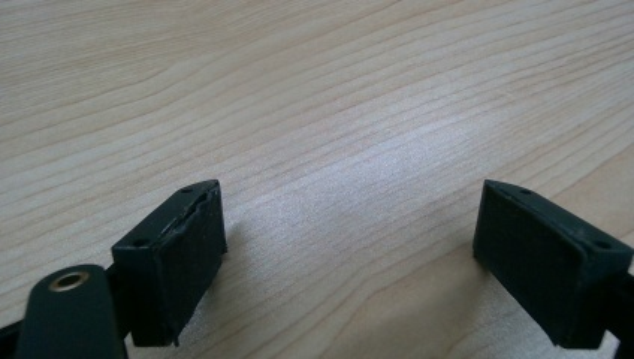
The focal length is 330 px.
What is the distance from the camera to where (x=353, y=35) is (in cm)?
15.1

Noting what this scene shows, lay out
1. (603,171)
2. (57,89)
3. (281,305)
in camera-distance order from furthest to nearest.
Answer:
(57,89) → (603,171) → (281,305)

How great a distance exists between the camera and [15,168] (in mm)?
117

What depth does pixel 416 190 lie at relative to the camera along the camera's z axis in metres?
0.11

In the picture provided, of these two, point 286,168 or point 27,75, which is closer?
point 286,168

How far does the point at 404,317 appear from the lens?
9.2cm

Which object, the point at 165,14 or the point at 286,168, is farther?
the point at 165,14

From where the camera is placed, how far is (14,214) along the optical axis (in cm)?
10.8

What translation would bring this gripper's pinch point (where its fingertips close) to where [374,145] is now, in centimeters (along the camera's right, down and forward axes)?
(1.2, -2.0, 0.7)

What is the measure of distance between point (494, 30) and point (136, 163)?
0.17 m

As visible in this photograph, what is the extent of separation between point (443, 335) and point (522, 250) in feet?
0.11

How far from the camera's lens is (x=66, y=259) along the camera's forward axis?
101 millimetres

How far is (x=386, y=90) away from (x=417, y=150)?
31 millimetres

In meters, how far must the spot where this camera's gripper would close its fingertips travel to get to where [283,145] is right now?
0.03

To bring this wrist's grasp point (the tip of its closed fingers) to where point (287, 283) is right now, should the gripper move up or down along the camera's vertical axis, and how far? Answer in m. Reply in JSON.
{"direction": "down", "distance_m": 0.024}

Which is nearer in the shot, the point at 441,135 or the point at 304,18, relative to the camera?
the point at 441,135

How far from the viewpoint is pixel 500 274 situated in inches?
3.16

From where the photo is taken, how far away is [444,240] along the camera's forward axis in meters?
0.10

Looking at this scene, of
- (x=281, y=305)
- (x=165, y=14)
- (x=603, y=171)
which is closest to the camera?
(x=281, y=305)

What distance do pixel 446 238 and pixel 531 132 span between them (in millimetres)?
59

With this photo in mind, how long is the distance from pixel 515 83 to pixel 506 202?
0.08m

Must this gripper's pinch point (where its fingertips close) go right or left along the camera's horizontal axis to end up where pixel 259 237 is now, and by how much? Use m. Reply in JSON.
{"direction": "left", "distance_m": 0.028}

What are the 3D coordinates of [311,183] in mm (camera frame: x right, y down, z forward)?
(-2, 1, 114)

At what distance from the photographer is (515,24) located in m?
0.15

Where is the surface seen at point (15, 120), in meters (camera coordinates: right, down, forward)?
(-0.119, -0.024, 0.128)

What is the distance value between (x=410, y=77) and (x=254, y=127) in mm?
69

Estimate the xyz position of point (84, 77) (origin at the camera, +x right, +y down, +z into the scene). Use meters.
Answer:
(-0.100, -0.044, 0.139)
